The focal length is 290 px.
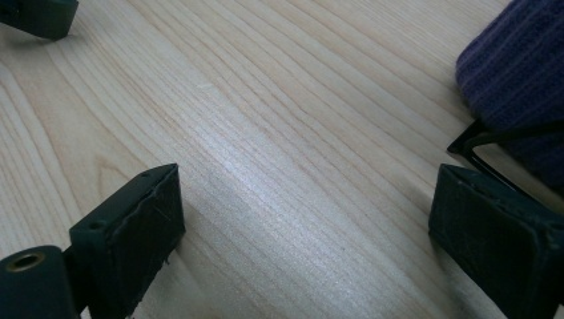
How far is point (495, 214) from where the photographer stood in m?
0.062

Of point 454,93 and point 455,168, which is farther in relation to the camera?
point 454,93

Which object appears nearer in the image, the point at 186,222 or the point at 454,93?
the point at 186,222

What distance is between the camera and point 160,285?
3.60 inches

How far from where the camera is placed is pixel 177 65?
136mm

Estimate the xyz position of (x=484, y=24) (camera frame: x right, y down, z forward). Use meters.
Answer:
(0.105, -0.070, 0.148)

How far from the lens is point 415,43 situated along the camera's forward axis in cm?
14.2

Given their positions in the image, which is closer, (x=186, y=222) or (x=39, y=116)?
(x=186, y=222)

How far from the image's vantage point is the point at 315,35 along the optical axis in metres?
0.145

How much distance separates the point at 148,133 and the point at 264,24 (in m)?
0.081

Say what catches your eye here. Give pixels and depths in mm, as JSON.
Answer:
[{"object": "cap", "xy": [515, 73], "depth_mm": 92}]

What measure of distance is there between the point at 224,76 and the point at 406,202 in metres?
0.094

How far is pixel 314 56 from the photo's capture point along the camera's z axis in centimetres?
13.8

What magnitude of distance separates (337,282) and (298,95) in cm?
7.7

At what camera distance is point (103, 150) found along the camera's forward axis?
4.51 inches

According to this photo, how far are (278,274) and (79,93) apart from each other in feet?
0.385

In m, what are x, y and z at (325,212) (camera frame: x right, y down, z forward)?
(0.015, 0.019, 0.102)

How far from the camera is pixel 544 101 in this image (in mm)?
87
